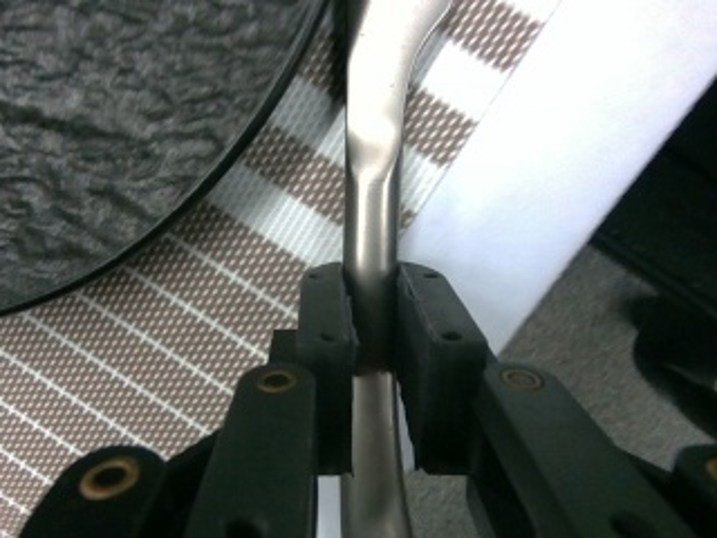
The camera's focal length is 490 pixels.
What's the depth of the slim metal handle near 370,211 in this frame in millimetres? Return JSON. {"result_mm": 86}
In terms of depth, which comes first from the camera: the point at 709,229 or the point at 269,196? Return JSON. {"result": "point at 269,196"}
How far is the slim metal handle near 370,211 away from the point at 375,480 in millimetres? Return JSON. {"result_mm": 51}
Between the point at 285,305 and the point at 612,362, how much farther out is the latter in millimetres? Return JSON. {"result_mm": 582}
